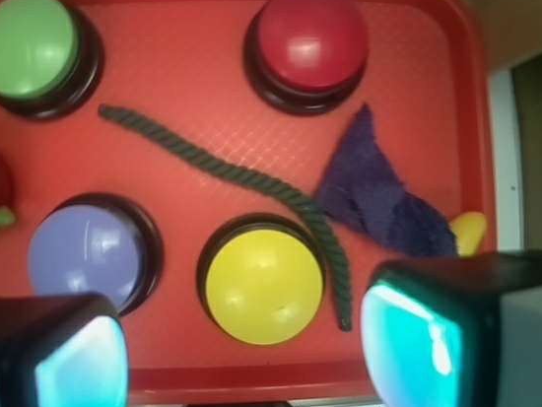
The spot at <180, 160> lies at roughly 228 millimeters from the camera.
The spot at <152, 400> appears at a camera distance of 214 millimeters.
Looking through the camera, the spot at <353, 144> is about 224 millimeters away.
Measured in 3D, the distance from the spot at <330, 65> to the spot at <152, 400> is 252 millimeters.
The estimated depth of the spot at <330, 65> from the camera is 200 millimeters.
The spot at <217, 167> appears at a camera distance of 222 millimeters.
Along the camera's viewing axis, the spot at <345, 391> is 226 millimeters out.
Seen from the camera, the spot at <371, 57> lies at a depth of 241 millimeters.
